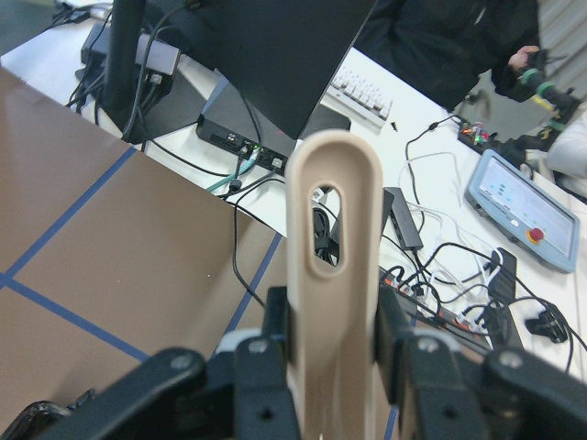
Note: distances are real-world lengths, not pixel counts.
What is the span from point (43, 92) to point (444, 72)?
1042 mm

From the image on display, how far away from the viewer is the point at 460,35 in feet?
3.917

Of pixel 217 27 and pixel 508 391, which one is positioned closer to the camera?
pixel 508 391

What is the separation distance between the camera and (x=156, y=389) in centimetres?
9.2

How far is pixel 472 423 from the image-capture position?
0.079 m

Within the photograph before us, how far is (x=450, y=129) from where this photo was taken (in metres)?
1.065

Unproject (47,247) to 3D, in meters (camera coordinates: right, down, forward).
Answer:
(-0.291, 0.034, 0.492)

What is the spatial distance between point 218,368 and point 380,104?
0.925 m

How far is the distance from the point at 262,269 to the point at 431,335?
0.492 meters

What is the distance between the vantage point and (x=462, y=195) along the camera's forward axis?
931 mm

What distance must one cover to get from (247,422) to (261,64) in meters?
0.559

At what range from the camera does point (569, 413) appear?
0.290 feet

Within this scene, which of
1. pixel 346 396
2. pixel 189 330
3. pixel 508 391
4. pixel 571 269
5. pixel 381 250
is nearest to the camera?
pixel 508 391

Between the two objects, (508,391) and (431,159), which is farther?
(431,159)

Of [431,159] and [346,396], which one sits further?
[431,159]

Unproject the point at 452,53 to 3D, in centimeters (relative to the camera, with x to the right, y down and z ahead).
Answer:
(44.3, -47.2, 121.0)

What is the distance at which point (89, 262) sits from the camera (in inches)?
19.78

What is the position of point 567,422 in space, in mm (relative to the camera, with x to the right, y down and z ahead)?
(57, 43, 89)

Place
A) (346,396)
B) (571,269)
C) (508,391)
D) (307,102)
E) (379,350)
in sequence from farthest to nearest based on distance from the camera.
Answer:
(571,269)
(307,102)
(346,396)
(379,350)
(508,391)

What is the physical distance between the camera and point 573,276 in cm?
92.3

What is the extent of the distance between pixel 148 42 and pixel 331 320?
66.3 centimetres

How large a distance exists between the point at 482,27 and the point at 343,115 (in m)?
0.620

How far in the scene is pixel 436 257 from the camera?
0.789m
